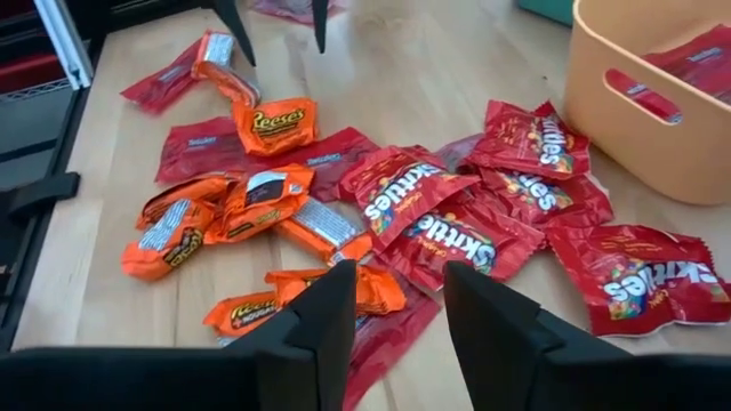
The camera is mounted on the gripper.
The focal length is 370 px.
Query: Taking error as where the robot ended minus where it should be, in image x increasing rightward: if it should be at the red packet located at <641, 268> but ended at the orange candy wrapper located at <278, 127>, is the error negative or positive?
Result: Negative.
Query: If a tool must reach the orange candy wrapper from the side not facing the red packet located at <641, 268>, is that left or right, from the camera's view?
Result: Left.
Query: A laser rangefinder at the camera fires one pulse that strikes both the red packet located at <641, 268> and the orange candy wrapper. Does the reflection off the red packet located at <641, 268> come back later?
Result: No.
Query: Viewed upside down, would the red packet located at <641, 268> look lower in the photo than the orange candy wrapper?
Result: No.
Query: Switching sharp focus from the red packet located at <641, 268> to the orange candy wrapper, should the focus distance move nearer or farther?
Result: Farther.
